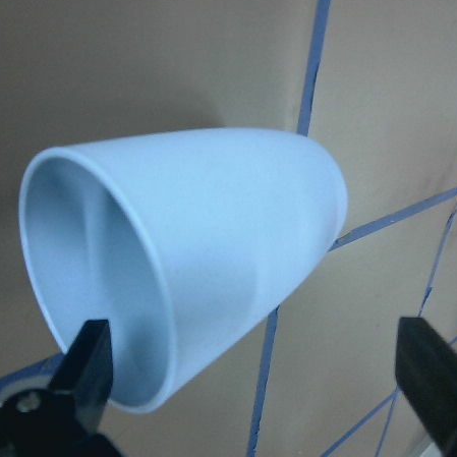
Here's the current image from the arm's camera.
Question: How much is the width of the cup at pixel (175, 235)? Reply in plain English.
Answer: Around 0.075 m across.

Question: What is the true length of the cup at pixel (175, 235), not its size in pixels? Reply in plain English.
Answer: 0.107 m, roughly.

Question: Please tell me the depth of the cup at pixel (175, 235) as seen from the camera. Reply in plain English.
Answer: Somewhere near 0.122 m.

